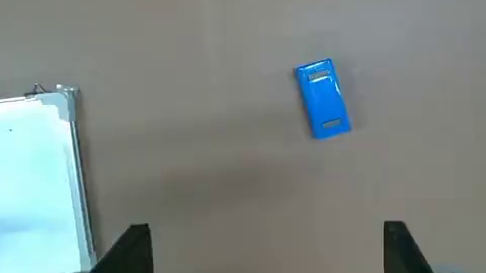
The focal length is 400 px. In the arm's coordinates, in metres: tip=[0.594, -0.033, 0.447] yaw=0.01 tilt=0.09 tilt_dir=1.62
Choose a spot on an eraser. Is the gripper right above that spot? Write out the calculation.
Eraser: pixel (323, 99)
Spot straight below the gripper: (289, 114)
Gap right in the image ≈ 0.049 m
Gap up in the image ≈ 0.025 m
Image right, in the arm's axes = (cos(yaw), sin(yaw)) = (cos(0.01), sin(0.01)) = (1.000, 0.010)
Image up, in the arm's axes = (-sin(yaw), cos(yaw)) = (-0.010, 1.000)
Move = gap right * image right + gap up * image up = 0.049 * (1.000, 0.010) + 0.025 * (-0.010, 1.000) = (0.049, 0.025) m
Target = tip + move = (0.594, -0.033) + (0.049, 0.025) = (0.643, -0.008) m
Distance to move = sqrt(0.049^2 + 0.025^2) = 0.055 m
Lined up (within 0.02 m)? 0.055 >= 0.02, so no
